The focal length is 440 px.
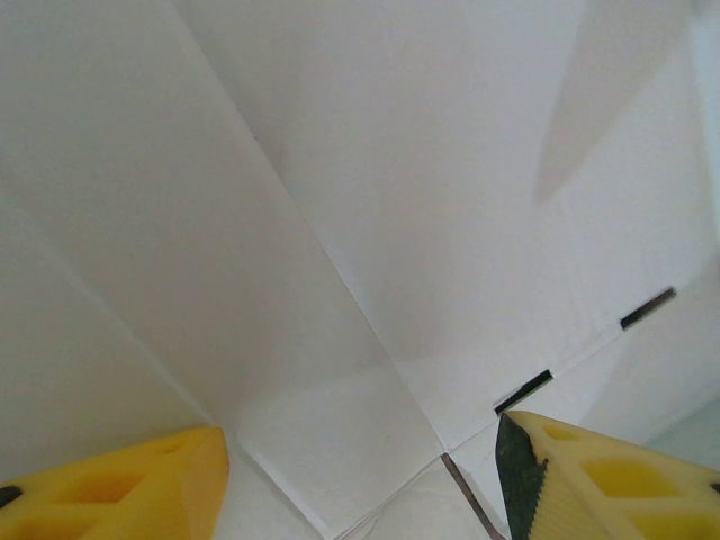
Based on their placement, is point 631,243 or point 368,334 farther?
point 631,243

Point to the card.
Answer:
(394, 203)

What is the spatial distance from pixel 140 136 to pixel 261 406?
61 mm

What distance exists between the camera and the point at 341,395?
107mm

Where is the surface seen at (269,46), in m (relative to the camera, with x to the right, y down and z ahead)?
(-0.016, -0.041, 0.081)

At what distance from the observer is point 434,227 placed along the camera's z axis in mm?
105

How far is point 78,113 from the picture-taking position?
72 mm

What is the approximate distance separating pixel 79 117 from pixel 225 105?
0.078ft

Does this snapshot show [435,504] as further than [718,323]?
No

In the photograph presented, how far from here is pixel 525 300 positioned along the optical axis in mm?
123

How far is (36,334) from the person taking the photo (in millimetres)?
78

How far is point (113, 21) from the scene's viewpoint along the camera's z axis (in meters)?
0.071

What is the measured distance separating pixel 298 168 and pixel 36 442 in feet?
0.237

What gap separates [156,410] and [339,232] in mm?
53

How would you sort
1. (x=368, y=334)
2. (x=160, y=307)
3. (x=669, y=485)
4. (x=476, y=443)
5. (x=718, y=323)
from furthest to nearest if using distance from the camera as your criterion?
1. (x=718, y=323)
2. (x=476, y=443)
3. (x=368, y=334)
4. (x=160, y=307)
5. (x=669, y=485)

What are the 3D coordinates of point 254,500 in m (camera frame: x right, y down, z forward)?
(-0.024, 0.055, 0.105)

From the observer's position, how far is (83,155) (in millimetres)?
74

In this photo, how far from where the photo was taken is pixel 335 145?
9.1cm
